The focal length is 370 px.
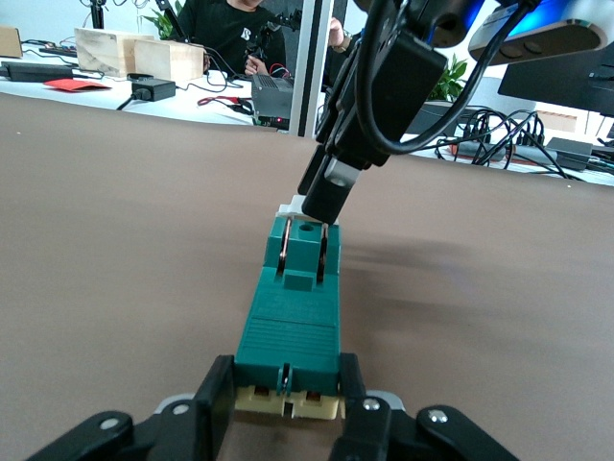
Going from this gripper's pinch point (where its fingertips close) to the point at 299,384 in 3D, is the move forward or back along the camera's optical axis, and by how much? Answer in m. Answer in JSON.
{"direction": "back", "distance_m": 0.020}

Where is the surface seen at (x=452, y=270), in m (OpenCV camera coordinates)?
(0.110, 0.028, 0.287)

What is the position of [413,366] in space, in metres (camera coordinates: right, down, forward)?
(0.054, 0.068, 0.193)

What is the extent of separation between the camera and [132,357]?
0.172 metres

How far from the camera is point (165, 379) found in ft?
0.538

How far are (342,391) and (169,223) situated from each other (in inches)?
8.31

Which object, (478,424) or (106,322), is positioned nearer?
(478,424)

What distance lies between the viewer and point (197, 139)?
1.668ft

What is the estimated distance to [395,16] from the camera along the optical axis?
0.178 metres

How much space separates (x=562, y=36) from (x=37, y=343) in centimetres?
28.2

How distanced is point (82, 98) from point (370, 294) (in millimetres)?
670

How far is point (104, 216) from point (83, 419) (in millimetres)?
180

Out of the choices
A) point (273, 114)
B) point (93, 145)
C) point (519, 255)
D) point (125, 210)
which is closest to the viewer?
point (125, 210)

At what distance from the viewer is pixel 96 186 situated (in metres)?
0.331

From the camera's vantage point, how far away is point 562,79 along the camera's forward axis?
77.6 cm

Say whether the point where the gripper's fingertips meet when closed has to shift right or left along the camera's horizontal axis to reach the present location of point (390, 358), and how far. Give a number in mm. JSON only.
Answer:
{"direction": "right", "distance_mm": 53}

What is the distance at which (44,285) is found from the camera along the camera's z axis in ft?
0.677

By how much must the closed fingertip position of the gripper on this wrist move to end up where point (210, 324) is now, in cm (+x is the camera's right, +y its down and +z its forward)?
(-4.3, -1.4, 3.4)

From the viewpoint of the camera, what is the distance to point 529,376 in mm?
197

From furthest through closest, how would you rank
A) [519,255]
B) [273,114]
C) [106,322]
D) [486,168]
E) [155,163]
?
[273,114] → [486,168] → [155,163] → [519,255] → [106,322]

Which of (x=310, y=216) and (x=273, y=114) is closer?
(x=310, y=216)

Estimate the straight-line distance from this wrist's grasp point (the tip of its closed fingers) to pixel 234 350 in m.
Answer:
0.035

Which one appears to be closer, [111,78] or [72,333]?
[72,333]

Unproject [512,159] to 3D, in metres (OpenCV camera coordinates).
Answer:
(0.385, -0.142, 0.701)

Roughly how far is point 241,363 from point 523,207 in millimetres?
428

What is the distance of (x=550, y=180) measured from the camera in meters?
0.594

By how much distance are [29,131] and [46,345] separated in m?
0.387
